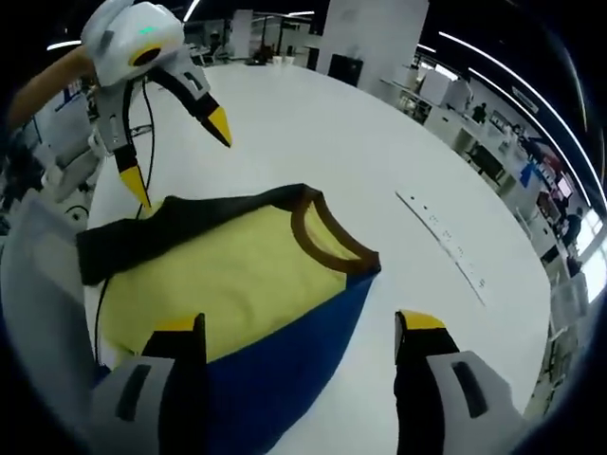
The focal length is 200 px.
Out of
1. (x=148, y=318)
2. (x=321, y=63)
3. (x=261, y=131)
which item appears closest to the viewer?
(x=148, y=318)

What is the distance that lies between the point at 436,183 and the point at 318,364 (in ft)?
1.589

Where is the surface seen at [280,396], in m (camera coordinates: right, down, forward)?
(-0.018, 0.150, 0.131)

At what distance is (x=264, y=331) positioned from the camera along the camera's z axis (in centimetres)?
18.3

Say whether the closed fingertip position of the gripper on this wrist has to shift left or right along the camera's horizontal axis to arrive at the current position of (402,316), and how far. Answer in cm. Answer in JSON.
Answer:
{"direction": "right", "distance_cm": 4.6}

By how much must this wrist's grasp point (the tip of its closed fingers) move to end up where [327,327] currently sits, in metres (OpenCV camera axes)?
(0.016, 0.046, 0.057)

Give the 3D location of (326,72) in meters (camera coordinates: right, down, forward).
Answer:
(0.382, -2.297, 2.300)

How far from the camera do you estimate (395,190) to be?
1.191ft

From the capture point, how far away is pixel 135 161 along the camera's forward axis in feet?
0.429

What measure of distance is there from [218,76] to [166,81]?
3.405ft

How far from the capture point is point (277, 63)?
1105mm

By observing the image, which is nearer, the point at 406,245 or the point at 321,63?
the point at 406,245

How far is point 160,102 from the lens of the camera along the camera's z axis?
1.778 ft

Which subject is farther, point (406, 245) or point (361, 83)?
point (361, 83)

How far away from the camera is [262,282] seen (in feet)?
0.710

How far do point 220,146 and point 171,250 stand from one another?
0.817 ft

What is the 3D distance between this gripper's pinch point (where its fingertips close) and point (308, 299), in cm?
8.9

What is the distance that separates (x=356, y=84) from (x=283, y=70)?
160.7 centimetres

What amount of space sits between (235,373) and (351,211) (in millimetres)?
267

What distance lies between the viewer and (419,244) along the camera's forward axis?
11.40 inches

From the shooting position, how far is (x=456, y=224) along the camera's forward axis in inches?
13.36

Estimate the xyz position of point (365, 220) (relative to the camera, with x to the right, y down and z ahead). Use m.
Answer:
(0.100, -0.011, 0.301)

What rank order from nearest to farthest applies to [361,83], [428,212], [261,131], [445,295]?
[445,295] < [428,212] < [261,131] < [361,83]

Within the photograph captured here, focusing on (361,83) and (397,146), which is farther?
(361,83)

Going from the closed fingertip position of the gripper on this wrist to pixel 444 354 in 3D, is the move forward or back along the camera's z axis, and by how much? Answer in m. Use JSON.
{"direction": "back", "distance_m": 0.072}

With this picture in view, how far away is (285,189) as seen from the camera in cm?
28.6

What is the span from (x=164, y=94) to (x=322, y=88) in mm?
752
